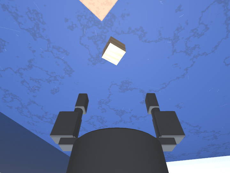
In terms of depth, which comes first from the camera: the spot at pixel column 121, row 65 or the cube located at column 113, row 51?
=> The cube located at column 113, row 51.
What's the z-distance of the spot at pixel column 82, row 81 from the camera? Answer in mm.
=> About 268 millimeters.
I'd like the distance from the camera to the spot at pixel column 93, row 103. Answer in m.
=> About 0.314 meters.
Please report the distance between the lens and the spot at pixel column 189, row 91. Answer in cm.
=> About 28.5 centimeters.
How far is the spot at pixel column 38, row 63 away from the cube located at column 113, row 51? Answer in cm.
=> About 15.3 centimeters.
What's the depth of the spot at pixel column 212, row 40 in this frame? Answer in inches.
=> About 8.1 inches.
